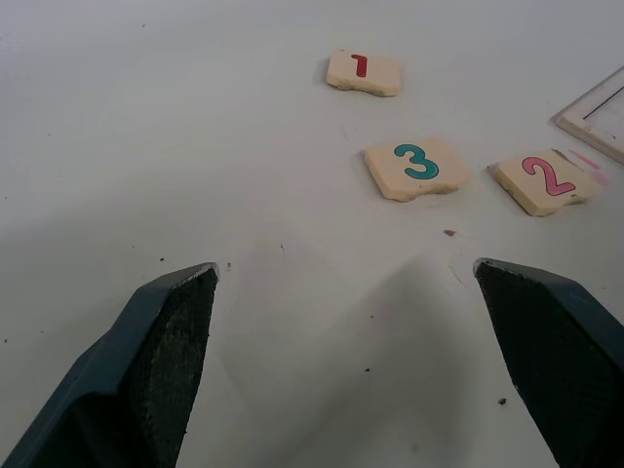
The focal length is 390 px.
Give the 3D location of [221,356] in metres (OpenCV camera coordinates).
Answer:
(-0.024, 0.032, 0.101)

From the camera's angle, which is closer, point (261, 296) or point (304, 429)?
point (304, 429)

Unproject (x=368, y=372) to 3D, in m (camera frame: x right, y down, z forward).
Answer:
(0.015, 0.037, 0.103)

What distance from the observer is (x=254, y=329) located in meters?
0.107

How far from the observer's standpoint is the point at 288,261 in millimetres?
122

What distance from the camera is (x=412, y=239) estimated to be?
0.132 m

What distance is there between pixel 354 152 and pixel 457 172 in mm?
41

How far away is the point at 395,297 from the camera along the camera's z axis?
4.63 inches

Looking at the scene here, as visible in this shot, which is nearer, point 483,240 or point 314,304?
point 314,304

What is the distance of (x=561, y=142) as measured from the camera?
173 millimetres

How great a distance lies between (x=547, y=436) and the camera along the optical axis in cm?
7.3

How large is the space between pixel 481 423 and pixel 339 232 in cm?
6.8

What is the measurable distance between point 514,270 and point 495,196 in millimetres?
70

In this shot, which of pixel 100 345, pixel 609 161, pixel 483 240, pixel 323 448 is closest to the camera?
pixel 100 345

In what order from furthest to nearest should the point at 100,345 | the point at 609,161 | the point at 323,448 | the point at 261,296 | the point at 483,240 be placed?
1. the point at 609,161
2. the point at 483,240
3. the point at 261,296
4. the point at 323,448
5. the point at 100,345

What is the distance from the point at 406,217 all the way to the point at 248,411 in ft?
0.270

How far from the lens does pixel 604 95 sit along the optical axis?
19.8 cm

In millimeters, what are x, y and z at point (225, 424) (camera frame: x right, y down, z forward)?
(-21, 46, 91)

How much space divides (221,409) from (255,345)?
1.8 centimetres

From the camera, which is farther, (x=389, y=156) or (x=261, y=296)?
(x=389, y=156)

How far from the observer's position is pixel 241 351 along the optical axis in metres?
0.103

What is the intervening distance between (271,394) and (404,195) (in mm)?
83

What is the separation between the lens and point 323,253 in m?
0.125
